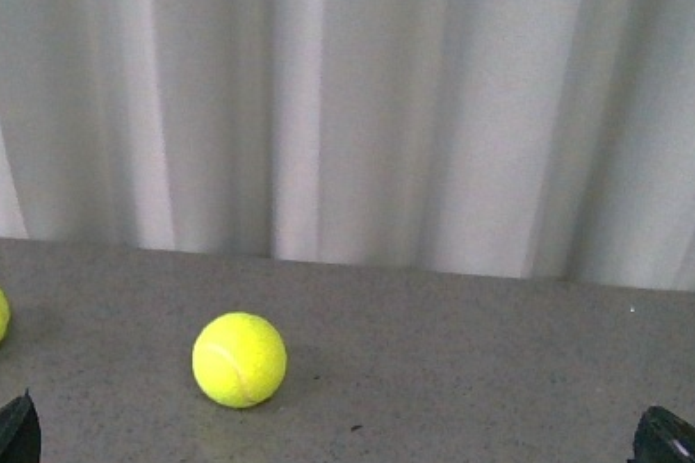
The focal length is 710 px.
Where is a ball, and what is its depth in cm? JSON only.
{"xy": [239, 351], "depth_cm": 50.0}
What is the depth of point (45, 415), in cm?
51.8
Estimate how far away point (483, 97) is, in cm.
62.1
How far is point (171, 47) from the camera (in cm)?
62.0
